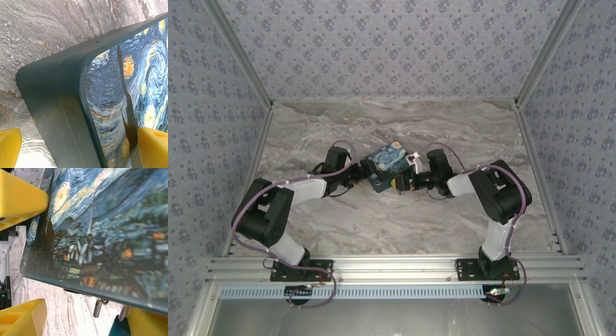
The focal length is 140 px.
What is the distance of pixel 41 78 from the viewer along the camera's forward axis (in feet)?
0.24

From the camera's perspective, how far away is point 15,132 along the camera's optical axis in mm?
84

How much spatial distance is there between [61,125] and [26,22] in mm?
87

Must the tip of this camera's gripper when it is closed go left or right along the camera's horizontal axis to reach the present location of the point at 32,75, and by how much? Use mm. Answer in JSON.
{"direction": "left", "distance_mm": 26}

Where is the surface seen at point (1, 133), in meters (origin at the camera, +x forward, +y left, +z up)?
(0.078, 0.050, -0.030)

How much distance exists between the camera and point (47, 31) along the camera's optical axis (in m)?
0.12

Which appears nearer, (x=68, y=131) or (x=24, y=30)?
(x=68, y=131)

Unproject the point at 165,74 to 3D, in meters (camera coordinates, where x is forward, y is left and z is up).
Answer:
(0.134, -0.076, 0.009)

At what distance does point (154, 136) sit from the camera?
7.9 cm

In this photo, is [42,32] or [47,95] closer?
[47,95]

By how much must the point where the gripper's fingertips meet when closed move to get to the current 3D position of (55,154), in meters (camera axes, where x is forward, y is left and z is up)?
(0.019, 0.018, -0.024)

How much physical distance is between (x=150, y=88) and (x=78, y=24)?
0.322ft

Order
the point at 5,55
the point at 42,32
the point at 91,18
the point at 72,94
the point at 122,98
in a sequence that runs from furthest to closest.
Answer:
the point at 91,18
the point at 42,32
the point at 5,55
the point at 122,98
the point at 72,94

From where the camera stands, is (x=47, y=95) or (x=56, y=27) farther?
(x=56, y=27)

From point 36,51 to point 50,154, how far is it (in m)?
0.10

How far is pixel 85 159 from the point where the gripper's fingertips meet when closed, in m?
0.02

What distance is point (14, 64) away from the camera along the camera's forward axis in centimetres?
10.3

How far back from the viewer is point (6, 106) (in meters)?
0.10

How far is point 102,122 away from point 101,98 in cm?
1.1

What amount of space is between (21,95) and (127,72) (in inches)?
3.18

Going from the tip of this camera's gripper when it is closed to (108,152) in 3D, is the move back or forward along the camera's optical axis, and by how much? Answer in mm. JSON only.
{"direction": "back", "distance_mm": 24}

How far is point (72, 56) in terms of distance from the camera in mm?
62

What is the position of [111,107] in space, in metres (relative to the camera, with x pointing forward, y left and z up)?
(0.069, -0.014, -0.012)

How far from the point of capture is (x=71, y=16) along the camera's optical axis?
0.14 m

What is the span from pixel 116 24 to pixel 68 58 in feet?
0.56

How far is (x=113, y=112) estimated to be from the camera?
0.07 meters

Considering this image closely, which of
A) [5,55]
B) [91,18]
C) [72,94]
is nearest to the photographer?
[72,94]
